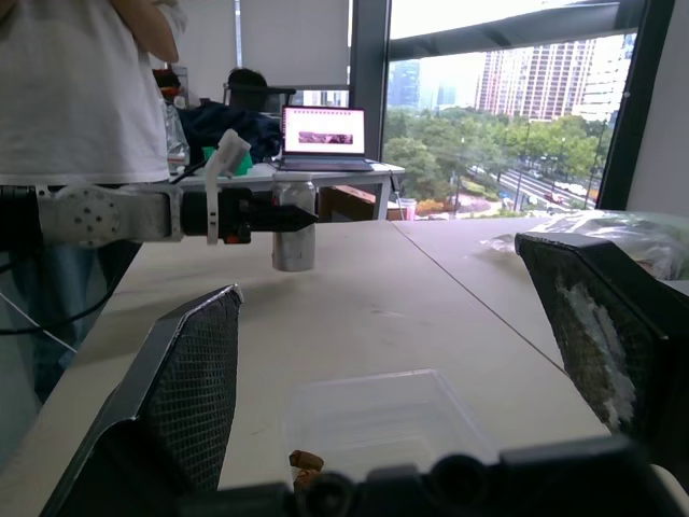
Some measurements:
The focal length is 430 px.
Q: please estimate depth for the spot at [591, 287]
Use centimeters. Tell me briefly.
A: The depth is 7.2 cm.
Q: Is the spot at [145, 281] less than 80 cm out from the lens?
A: Yes.
Q: Checking: how far is the spot at [176, 204] from my camera right now? Use centimeters. Tell me briefly.
A: 41.6 cm, roughly.
Q: Out of the spot at [623, 302] and the spot at [647, 65], which is closer in? Tell me briefly.
A: The spot at [623, 302] is closer.
Q: So how far away from us is the spot at [123, 140] in this picture? Use centimeters. Tell me briefly.
A: Roughly 94.3 cm.
